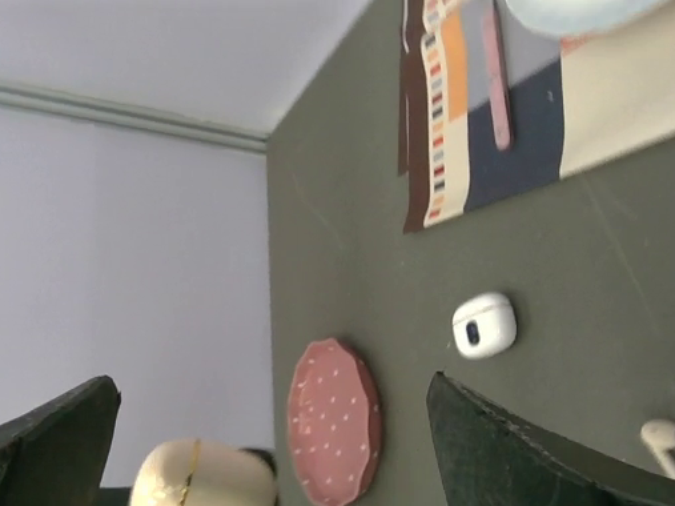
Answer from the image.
Should the hand be moved left or right to match up with the charging case located at (482, 321)?
[A] left
[B] right
B
How far are the gripper fingertips from the tiny white plastic earbud?
[A] 14 centimetres
[B] 4 centimetres
[C] 8 centimetres
[D] 25 centimetres
D
Robot self-check: advance 10 centimetres in gripper direction; still short of the charging case located at (482, 321)?
[A] Yes
[B] No
A
